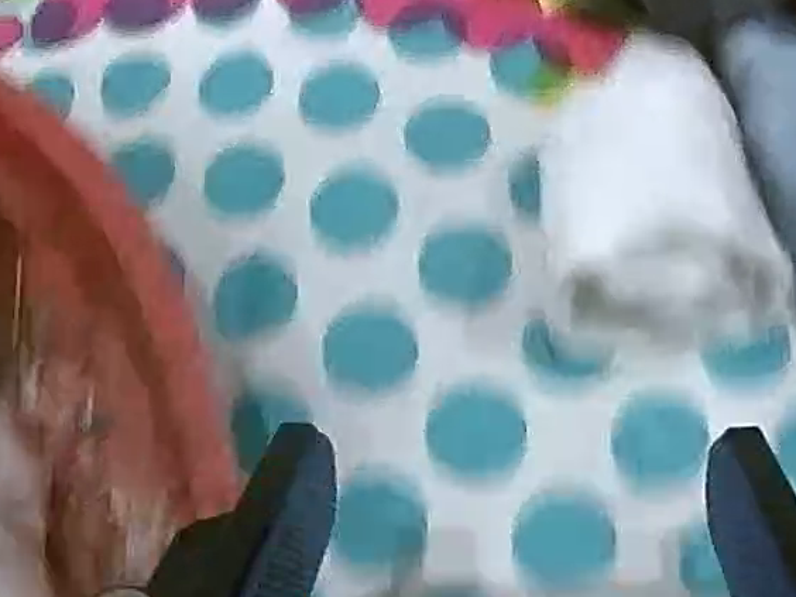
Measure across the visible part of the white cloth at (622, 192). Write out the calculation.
Actual size ≈ 4.7 cm
Edge pixels: (542, 202), (750, 177)
Apparent size = √((750 - 542)² + (202 - 177)²) = 209 px
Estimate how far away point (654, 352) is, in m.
0.215
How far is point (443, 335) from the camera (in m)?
0.217
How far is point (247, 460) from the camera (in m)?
0.199
